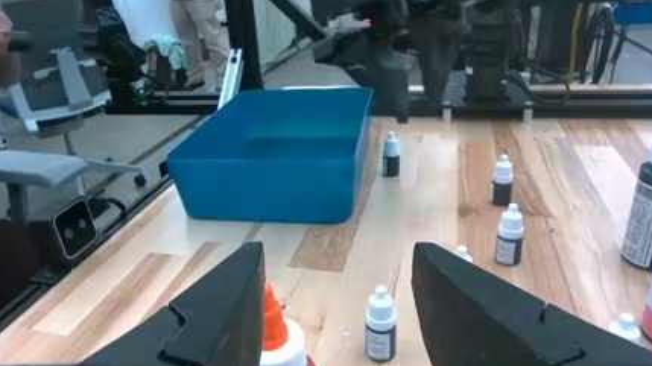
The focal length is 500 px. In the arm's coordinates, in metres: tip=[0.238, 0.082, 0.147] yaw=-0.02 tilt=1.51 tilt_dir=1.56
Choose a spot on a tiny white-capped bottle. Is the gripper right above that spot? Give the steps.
Tiny white-capped bottle: at (379, 315)
Going straight down, the gripper lands: below the picture
Error right in the picture: about 0.038 m
Error up in the picture: about 0.148 m
Picture right, in the arm's axes = (cos(yaw), sin(yaw)) = (cos(-0.02), sin(-0.02)) = (1.000, -0.020)
Picture up, in the arm's axes = (-sin(yaw), cos(yaw)) = (0.020, 1.000)
Move = error right * picture right + error up * picture up = 0.038 * (1.000, -0.020) + 0.148 * (0.020, 1.000) = (0.041, 0.147) m
Target = tip + move = (0.238, 0.082) + (0.041, 0.147) = (0.279, 0.229) m
Distance to move = sqrt(0.041^2 + 0.147^2) = 0.153 m
Lined up (within 0.02 m)? 0.153 >= 0.02, so no
